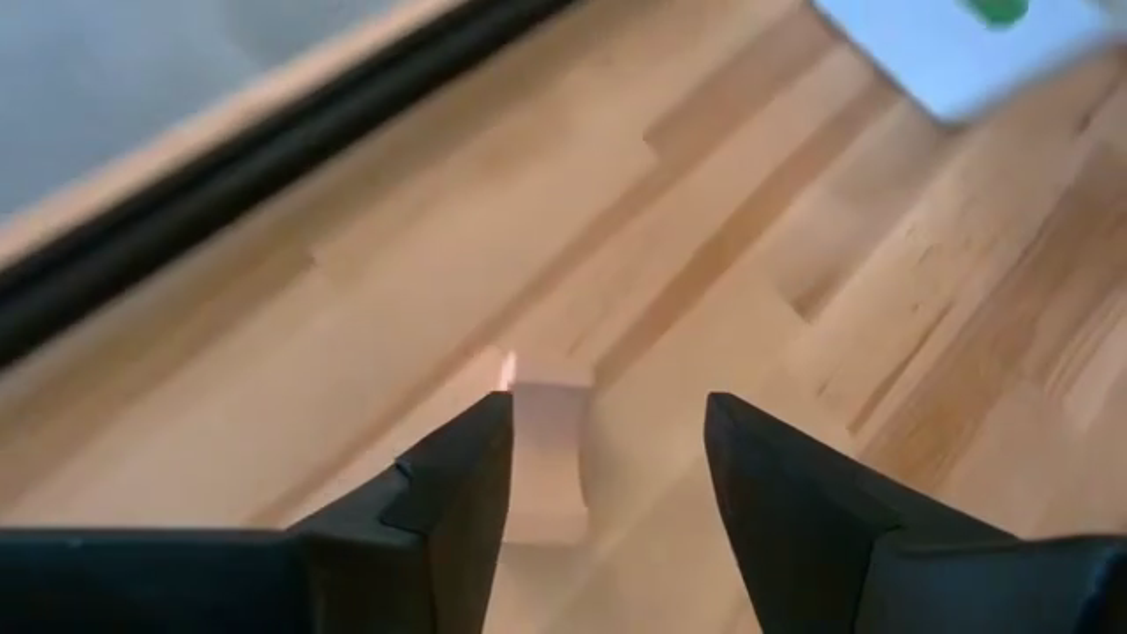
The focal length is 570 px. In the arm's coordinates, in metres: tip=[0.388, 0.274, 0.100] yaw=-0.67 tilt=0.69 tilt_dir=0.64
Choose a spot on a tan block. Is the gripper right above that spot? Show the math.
Tan block: at (548, 442)
Where the gripper would land: (536, 461)
Offset right in the image ~ 0.004 m
Offset up in the image ~ 0.007 m
Image right, in the arm's axes = (cos(yaw), sin(yaw)) = (cos(-0.67), sin(-0.67)) = (0.784, -0.621)
Image up, in the arm's axes = (-sin(yaw), cos(yaw)) = (0.621, 0.784)
Move = offset right * image right + offset up * image up = 0.004 * (0.784, -0.621) + 0.007 * (0.621, 0.784) = (0.007, 0.003) m
Target = tip + move = (0.388, 0.274) + (0.007, 0.003) = (0.395, 0.277) m
Distance to move = sqrt(0.007**2 + 0.003**2) = 0.008 m
Lined up (within 0.02 m)? 0.008 < 0.02, so yes
